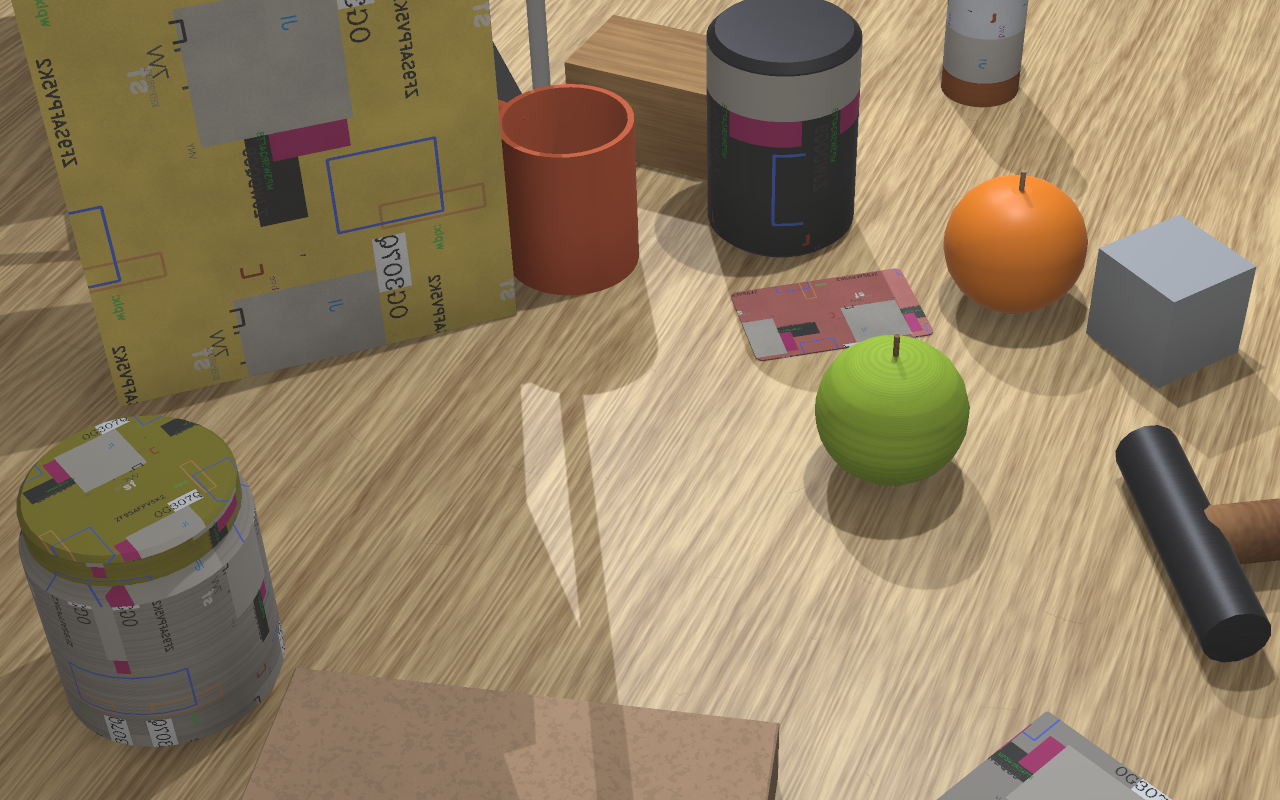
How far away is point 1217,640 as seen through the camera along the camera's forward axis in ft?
2.380

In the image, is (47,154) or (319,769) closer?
(319,769)

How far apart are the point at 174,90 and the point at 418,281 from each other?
15.2 cm

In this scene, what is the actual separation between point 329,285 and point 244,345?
48 mm

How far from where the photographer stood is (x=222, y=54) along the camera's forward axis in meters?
0.783

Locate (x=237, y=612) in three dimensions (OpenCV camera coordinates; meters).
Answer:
(-0.146, 0.077, 0.693)

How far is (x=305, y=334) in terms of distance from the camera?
2.894 ft

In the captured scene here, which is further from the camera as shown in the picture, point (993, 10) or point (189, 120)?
point (993, 10)

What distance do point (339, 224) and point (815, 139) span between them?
227 millimetres

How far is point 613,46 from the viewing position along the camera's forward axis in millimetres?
1010

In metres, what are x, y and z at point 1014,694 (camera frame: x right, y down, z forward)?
(0.142, 0.112, 0.725)

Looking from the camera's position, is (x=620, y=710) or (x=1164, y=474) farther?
(x=1164, y=474)

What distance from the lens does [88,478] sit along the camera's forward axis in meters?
0.684

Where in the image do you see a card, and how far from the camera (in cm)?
[829,313], 90.9 cm

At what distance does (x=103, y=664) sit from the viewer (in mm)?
683

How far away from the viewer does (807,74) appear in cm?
87.7

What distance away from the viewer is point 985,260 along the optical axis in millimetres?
871

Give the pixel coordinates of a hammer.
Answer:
(1202, 543)

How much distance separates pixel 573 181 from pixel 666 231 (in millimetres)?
94
